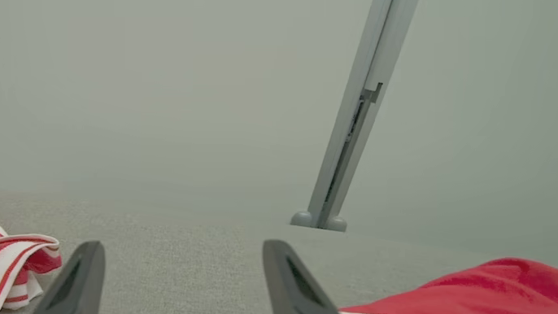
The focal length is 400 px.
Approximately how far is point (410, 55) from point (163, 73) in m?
0.418

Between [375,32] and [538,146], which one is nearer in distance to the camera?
[375,32]

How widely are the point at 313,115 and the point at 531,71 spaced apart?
14.78 inches

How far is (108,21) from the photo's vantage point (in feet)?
2.093

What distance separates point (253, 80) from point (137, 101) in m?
0.206

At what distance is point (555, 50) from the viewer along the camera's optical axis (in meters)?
0.791

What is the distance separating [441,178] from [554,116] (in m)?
0.216

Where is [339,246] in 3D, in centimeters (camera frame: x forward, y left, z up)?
(44.2, -6.3, -9.6)

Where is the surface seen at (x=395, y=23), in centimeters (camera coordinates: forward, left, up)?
(73.3, -18.5, 21.6)

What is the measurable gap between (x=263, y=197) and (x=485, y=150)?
0.416 metres

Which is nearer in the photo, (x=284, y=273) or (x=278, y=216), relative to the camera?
(x=284, y=273)

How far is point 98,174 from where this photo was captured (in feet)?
2.359

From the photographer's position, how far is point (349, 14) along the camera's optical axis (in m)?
0.713

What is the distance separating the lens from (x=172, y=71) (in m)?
0.686

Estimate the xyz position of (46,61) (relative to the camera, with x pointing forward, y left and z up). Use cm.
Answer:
(63.5, 38.9, 16.6)

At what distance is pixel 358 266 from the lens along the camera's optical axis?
1.323 feet

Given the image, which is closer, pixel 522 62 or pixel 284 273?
pixel 284 273

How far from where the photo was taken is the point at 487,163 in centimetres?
84.6

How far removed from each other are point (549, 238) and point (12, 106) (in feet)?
3.563

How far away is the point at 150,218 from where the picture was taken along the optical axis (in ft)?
1.315

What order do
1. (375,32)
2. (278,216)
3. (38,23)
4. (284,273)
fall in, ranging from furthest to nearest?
(278,216) > (375,32) > (38,23) > (284,273)

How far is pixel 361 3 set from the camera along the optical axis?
2.331 ft

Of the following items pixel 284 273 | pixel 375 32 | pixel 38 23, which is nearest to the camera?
pixel 284 273
